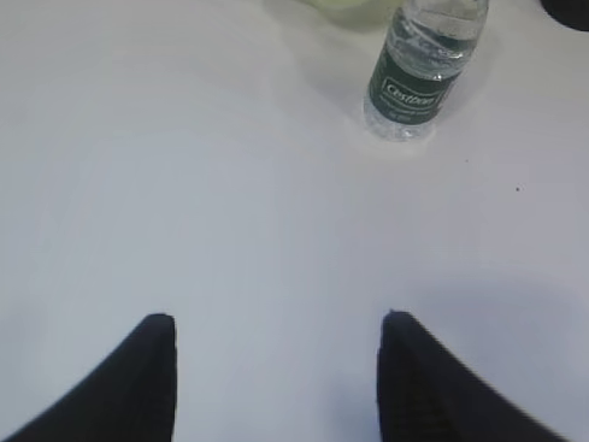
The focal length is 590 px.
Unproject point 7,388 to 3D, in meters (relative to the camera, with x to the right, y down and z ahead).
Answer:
(-0.183, 0.107, 0.377)

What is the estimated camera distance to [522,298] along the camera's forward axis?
0.446m

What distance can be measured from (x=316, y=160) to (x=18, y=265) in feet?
0.775

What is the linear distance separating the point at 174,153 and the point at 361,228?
16.0 centimetres

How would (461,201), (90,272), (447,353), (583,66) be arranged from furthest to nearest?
(583,66)
(461,201)
(90,272)
(447,353)

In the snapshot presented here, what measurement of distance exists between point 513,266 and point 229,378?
0.745ft

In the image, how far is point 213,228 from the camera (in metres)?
0.443

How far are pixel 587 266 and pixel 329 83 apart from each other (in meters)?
0.249

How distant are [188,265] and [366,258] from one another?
0.132 m

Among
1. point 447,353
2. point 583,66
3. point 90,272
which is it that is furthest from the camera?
point 583,66

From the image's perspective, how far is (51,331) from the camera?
1.300 feet

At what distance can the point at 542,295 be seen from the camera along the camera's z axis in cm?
44.9

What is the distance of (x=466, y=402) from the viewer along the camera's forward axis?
8.6cm

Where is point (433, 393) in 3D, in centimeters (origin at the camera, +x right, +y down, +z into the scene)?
(2.0, 2.5, 8.9)

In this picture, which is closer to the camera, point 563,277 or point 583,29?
point 563,277

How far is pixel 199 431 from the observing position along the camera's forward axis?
0.380m

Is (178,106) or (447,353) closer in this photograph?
(447,353)

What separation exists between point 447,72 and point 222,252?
205 millimetres

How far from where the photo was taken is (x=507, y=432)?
0.079 m

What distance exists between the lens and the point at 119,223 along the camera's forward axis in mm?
437

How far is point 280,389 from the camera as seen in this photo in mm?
397

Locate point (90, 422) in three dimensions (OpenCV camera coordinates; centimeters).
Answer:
(-2.7, 2.7, 7.9)

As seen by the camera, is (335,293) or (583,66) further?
(583,66)
